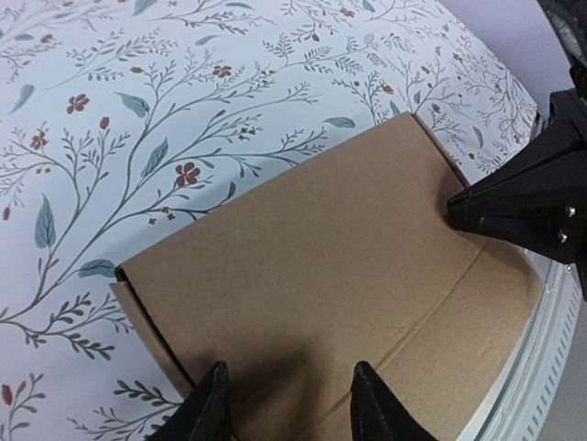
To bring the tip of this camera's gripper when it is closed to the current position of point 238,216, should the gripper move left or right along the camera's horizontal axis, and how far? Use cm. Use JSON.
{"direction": "left", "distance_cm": 2.0}

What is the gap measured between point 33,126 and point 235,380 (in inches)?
7.68

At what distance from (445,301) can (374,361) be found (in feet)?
0.15

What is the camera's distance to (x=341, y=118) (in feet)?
0.73

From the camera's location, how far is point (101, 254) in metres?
0.14

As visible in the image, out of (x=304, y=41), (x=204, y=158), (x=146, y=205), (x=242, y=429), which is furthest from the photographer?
(x=304, y=41)

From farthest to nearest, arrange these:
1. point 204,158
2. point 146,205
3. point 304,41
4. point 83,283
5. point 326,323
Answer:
point 304,41 → point 204,158 → point 146,205 → point 83,283 → point 326,323

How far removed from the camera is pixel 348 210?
133mm

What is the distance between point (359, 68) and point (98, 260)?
0.25 metres

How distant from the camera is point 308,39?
0.25 m

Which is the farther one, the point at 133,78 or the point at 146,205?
the point at 133,78

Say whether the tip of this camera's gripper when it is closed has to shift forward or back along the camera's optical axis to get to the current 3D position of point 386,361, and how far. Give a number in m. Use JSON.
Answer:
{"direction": "forward", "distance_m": 0.020}

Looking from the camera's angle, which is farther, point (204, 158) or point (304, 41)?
point (304, 41)

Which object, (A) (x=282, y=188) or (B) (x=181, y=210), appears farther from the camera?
(B) (x=181, y=210)

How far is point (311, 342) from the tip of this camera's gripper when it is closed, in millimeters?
19

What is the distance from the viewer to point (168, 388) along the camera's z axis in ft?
0.42

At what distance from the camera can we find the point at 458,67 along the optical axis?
1.056ft

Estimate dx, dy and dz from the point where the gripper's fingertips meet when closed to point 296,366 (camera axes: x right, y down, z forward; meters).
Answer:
(0.002, 0.001, 0.011)

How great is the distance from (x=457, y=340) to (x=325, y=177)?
0.10 meters

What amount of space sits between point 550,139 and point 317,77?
0.17m

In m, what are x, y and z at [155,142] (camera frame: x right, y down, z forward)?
(-0.081, -0.044, 0.173)

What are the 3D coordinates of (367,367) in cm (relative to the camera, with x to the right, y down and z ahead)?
(2.3, 4.6, 8.6)

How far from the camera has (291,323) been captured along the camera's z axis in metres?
0.11

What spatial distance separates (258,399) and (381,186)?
0.11 metres

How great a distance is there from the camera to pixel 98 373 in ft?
0.40

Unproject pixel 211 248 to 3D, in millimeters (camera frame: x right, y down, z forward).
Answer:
(-29, 12, 111)

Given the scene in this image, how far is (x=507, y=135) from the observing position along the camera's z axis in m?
0.30
